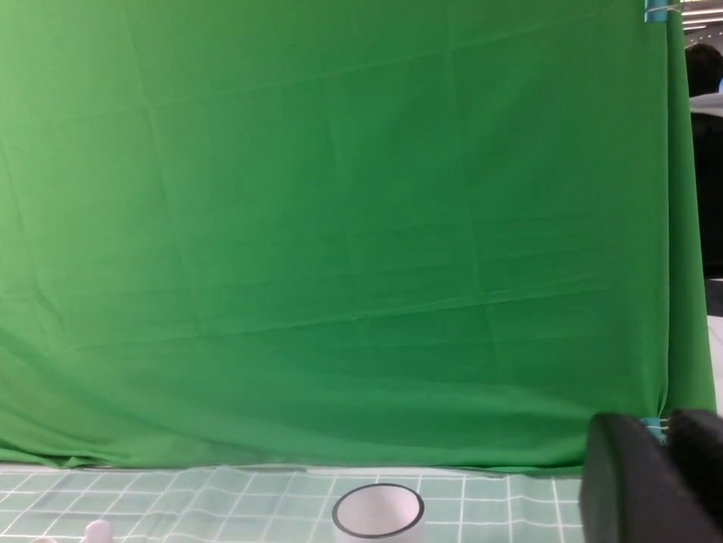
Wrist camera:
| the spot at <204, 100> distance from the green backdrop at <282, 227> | 0.150 meters |
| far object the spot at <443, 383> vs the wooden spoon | not found |
